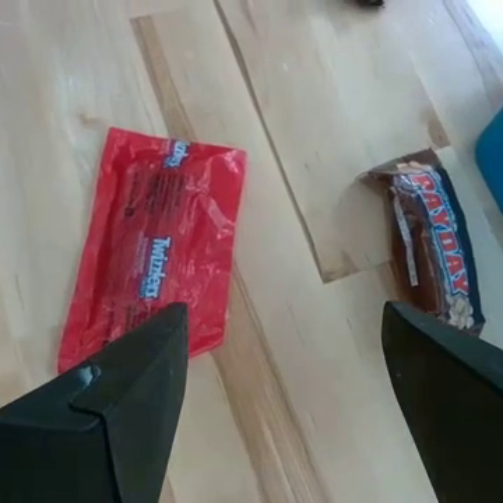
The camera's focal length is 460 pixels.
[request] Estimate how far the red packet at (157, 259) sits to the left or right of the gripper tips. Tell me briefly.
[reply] I'd say 5.2 cm left.
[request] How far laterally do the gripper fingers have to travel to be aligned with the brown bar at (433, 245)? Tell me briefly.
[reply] I'd say 6.4 cm right.
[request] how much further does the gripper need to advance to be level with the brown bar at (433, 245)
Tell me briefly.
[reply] Close to 8.3 cm.
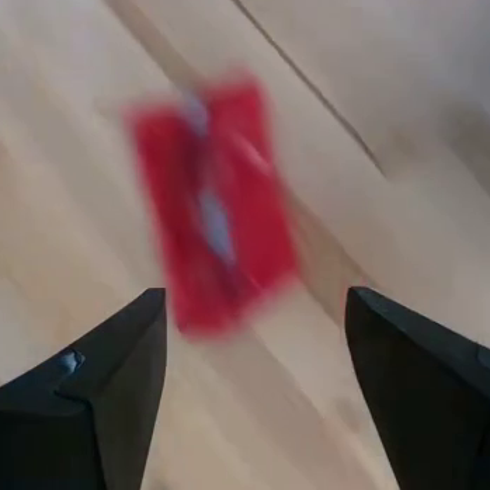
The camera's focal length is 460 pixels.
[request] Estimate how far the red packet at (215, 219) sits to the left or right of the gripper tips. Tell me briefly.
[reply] I'd say 1.5 cm left.
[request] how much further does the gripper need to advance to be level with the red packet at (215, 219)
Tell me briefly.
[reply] Close to 10.2 cm.
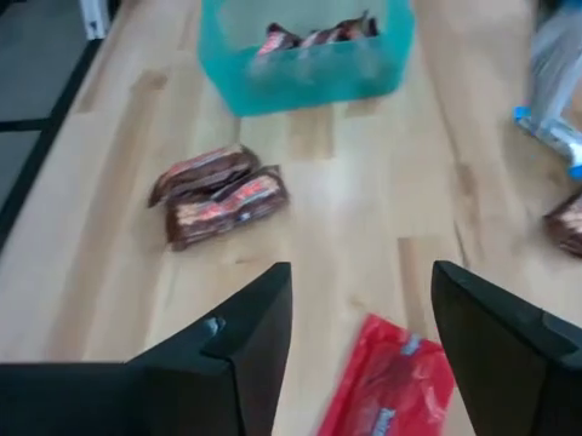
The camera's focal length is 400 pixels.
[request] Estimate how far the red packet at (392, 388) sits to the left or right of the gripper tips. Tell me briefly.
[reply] I'd say 2.2 cm right.
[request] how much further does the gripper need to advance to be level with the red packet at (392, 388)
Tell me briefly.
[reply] Close to 8.5 cm.
